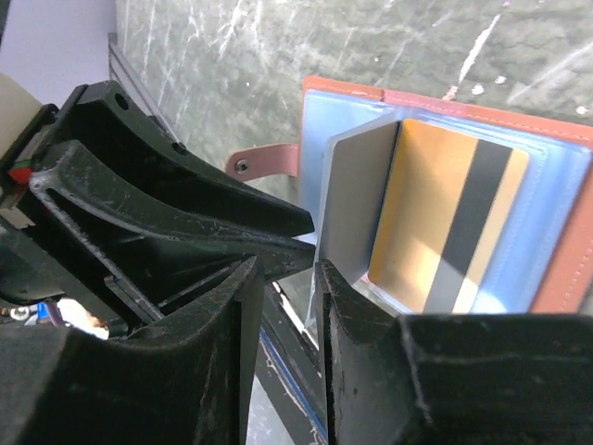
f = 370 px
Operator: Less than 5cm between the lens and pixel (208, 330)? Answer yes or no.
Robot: no
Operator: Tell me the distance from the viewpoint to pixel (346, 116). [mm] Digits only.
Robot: 191
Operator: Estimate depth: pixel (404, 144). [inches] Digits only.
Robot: 6.3
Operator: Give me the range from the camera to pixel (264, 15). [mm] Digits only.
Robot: 236
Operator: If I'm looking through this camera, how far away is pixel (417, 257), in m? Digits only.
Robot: 0.167
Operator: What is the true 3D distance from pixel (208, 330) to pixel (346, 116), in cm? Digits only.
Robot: 14.5
